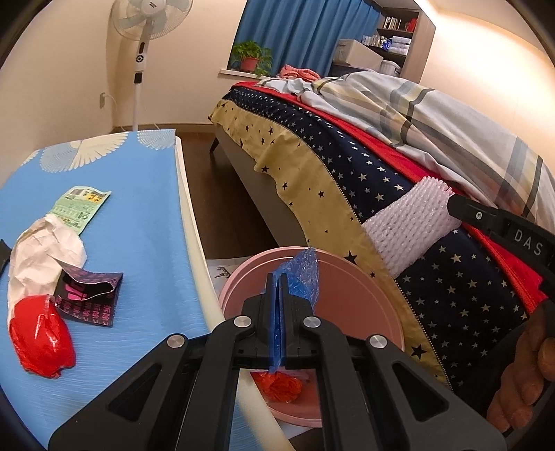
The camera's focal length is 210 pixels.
Operator: Which one's nearer, the round pink plastic waste bin at (354,278) or the surface at (166,315)?
Robot: The surface at (166,315).
Operator: Tell me which of the blue-topped folding table at (139,208) and the surface at (219,159) is more distant from the lens.
Robot: The surface at (219,159).
Operator: Check if the surface at (188,92) is closer to camera than the star-patterned bed at (364,180). Reply YES or NO.
Robot: NO.
Operator: How far away does the surface at (215,205) sit from the point where this was shot? In m, please. No need to be exact.
Robot: 0.84 m.
Operator: distance camera the surface at (295,56)
In m, please. No need to be exact.
Robot: 1.70 m.
Operator: Estimate depth: the surface at (277,81). In m, please. No need to be exact.
Robot: 0.70 m.
Operator: How far is the surface at (142,129) from where the picture was taken? In m, please. No need to be exact.
Robot: 1.11 m.
